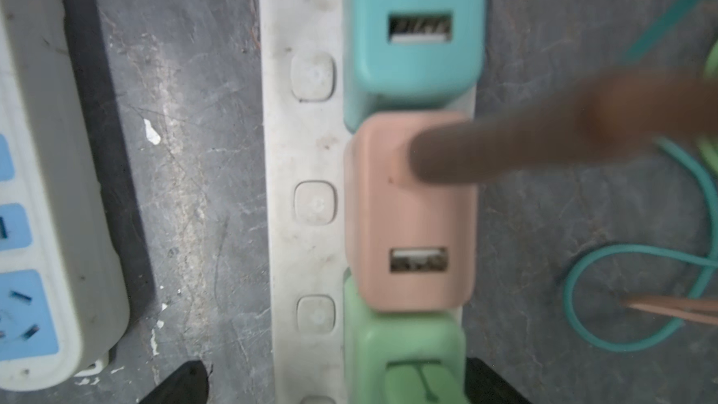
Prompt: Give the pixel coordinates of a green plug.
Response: x=410, y=345

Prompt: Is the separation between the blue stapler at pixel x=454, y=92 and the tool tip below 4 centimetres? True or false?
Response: The camera can't see the blue stapler from here.

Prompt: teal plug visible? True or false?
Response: True

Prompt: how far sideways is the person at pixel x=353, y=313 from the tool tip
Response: I can't tell, because I don't see any person.

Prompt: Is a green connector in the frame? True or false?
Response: True

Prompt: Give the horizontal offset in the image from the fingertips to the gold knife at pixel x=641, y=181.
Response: I don't see a gold knife.

